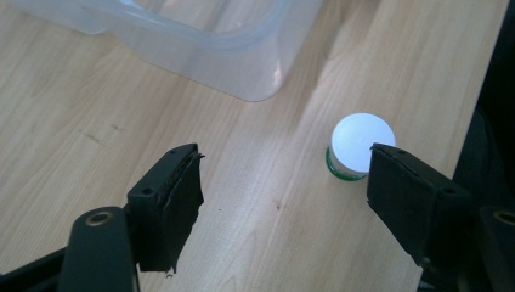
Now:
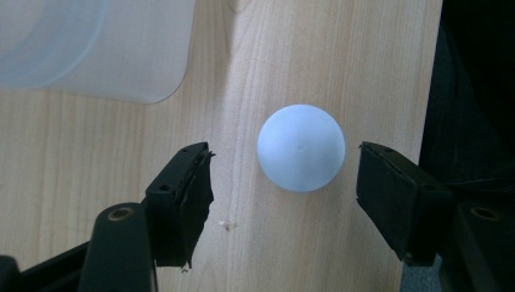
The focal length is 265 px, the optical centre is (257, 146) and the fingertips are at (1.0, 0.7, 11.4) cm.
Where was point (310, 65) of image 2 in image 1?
[376, 97]
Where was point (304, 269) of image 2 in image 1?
[332, 260]
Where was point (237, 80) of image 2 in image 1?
[317, 101]
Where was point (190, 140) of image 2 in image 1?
[269, 134]
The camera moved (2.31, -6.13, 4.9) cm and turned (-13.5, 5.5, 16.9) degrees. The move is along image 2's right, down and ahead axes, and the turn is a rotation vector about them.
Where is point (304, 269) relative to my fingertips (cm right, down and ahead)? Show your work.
In image 1: (332, 260)
Lens distortion: small
Corrected for the turn = (332, 260) rotated by (13.5, -5.5, -16.9) degrees = (320, 170)
Parallax in y = 170 − 269 = -99 px
Pixels from centre = 170 − 146 = 24 px
Depth = (focal length × move down − pixels from centre × move ahead) / parallax = (265 × (-6.13) − 24 × 4.9) / (-99) = (-1624.45 − 117.6) / (-99) = -1742.05 / (-99) = 17.6 cm
Right of the camera = (x − centre x) × depth / focal length = (304 − 257) × 17.6 / 265 = 3.1 cm
Down from the camera = (y − centre y) × depth / focal length = (269 − 146) × 17.6 / 265 = 8.2 cm
Offset = (right, down, depth) − fingertips = (3.1, 8.2, 17.6) − (1.0, 0.7, 11.4) = (2.1, 7.5, 6.2) cm
Between the fingers? no
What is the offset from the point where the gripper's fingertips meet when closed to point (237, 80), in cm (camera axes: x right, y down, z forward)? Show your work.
In image 1: (317, 101)
Lens distortion: small
Corrected for the turn = (317, 101) rotated by (13.5, -5.5, -16.9) degrees = (269, 22)
Parallax in y = 22 − 80 = -58 px
Pixels from centre = 22 − 146 = -124 px
Depth = (focal length × move down − pixels from centre × move ahead) / parallax = (265 × (-6.13) − (-124) × 4.9) / (-58) = (-1624.45 − (-607.6)) / (-58) = -1016.85 / (-58) = 17.5 cm
Right of the camera = (x − centre x) × depth / focal length = (237 − 257) × 17.5 / 265 = -1.3 cm
Down from the camera = (y − centre y) × depth / focal length = (80 − 146) × 17.5 / 265 = -4.4 cm
Offset = (right, down, depth) − fingertips = (-1.3, -4.4, 17.5) − (1.0, 0.7, 11.4) = (-2.3, -5.1, 6.1) cm
Between the fingers? no
